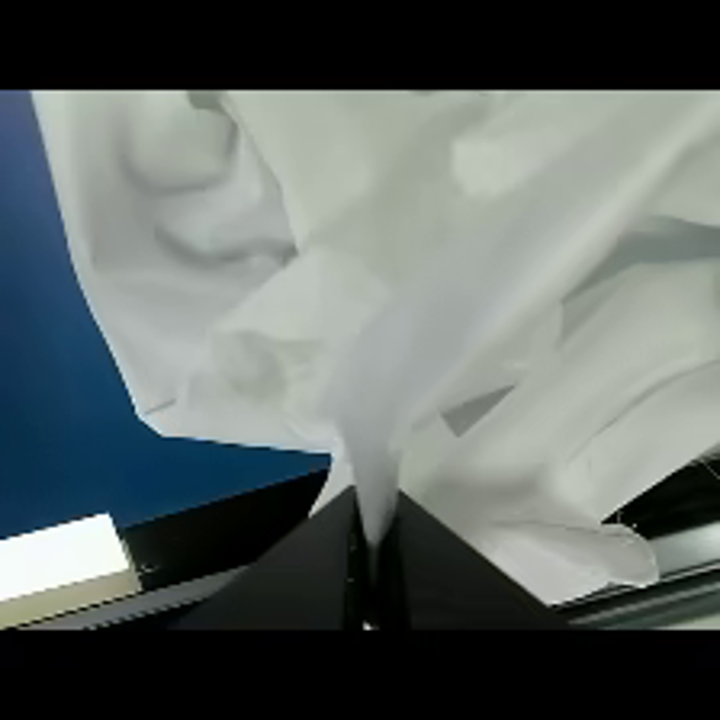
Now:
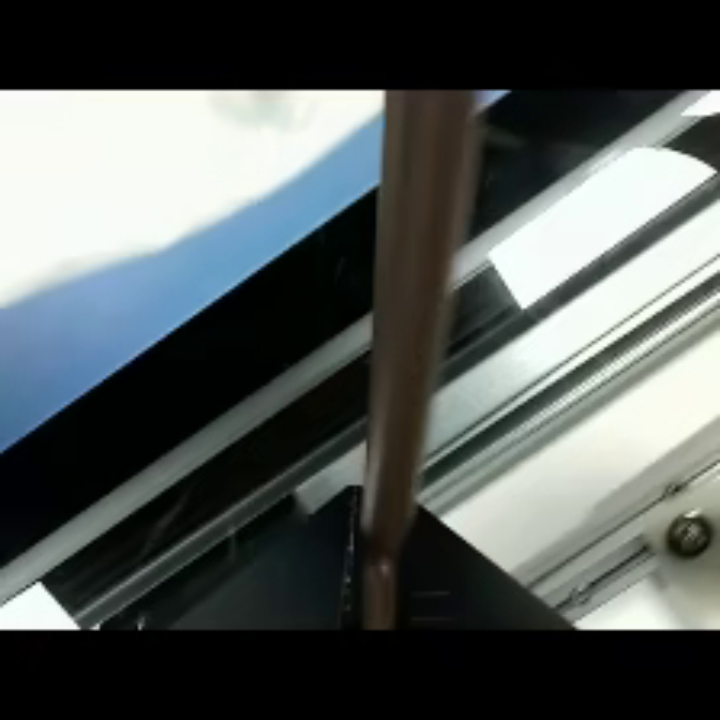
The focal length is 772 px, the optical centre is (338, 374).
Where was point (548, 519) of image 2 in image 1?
out of view
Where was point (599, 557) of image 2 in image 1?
out of view
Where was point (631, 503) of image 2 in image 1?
out of view
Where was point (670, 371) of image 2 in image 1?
out of view
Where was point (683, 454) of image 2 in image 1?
out of view
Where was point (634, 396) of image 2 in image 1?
out of view
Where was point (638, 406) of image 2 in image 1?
out of view
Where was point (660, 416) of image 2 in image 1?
out of view
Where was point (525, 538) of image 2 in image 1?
out of view
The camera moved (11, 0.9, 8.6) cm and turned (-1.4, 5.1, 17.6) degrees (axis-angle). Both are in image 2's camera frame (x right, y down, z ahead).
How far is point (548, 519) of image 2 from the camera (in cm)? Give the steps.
Match in image 1: out of view, so can't triangulate
Depth ≈ 32.4 cm
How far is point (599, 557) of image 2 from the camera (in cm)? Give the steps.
Match in image 1: out of view, so can't triangulate
Depth ≈ 32.6 cm
